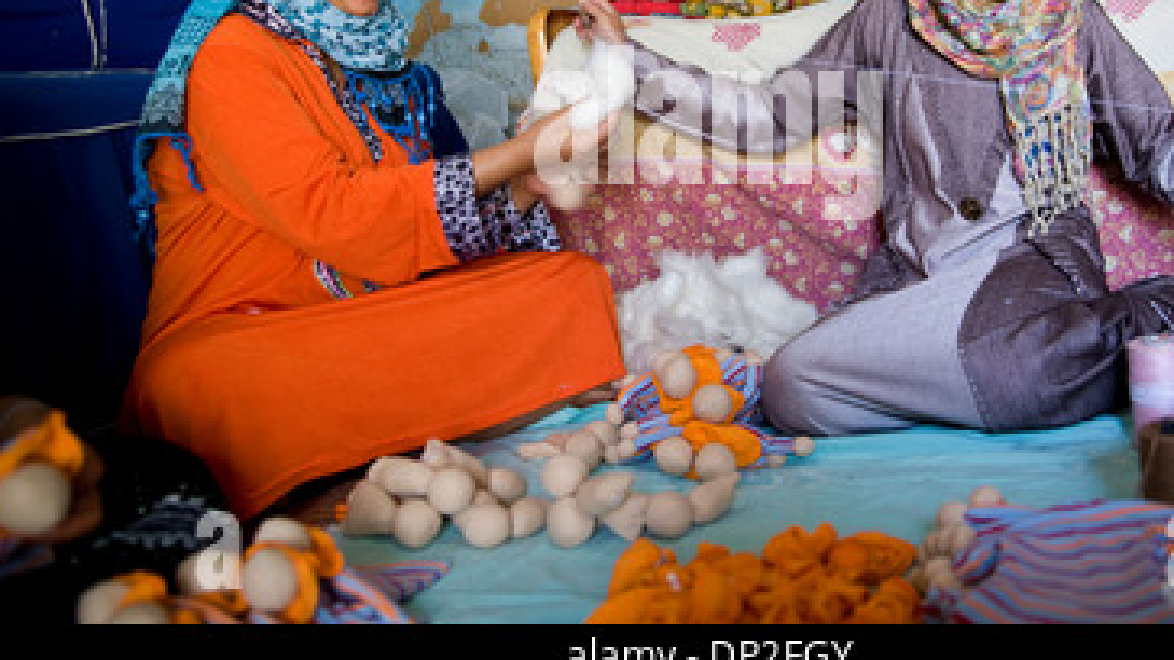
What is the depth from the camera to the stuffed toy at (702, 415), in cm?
173.8
